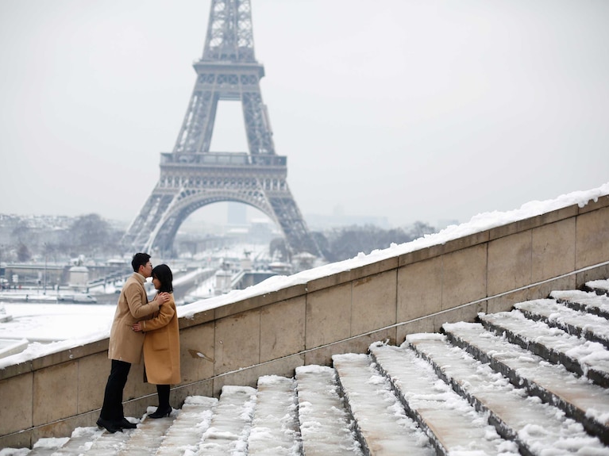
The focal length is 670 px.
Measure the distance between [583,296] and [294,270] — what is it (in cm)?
5411

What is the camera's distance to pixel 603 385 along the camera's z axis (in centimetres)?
396

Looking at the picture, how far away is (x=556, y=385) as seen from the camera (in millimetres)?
4121

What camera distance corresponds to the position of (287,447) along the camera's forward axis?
182 inches

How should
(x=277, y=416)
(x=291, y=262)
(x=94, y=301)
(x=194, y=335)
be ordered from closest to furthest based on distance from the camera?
(x=277, y=416)
(x=194, y=335)
(x=94, y=301)
(x=291, y=262)

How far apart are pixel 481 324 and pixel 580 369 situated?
2.22m

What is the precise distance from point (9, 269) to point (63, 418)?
4442 centimetres

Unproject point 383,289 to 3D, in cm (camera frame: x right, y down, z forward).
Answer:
(78, 60, 666)

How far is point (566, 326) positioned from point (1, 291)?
42.9 metres

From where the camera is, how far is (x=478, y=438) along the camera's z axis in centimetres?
377

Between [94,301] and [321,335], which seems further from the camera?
[94,301]

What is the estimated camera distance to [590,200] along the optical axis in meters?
7.04

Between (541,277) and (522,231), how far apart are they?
51 centimetres

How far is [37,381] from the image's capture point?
6.22 meters

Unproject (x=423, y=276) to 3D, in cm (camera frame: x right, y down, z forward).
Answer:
(119, 48, 674)

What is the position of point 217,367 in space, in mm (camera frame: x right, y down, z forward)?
(-829, 1327, 6381)

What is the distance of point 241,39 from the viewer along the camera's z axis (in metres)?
75.4

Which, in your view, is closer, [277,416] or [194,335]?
[277,416]

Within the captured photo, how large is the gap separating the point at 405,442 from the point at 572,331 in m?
1.96

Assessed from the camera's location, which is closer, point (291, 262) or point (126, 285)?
point (126, 285)

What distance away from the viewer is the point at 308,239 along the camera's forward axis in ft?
203

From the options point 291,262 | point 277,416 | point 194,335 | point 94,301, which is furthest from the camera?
point 291,262

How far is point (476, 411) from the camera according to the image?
14.1 feet
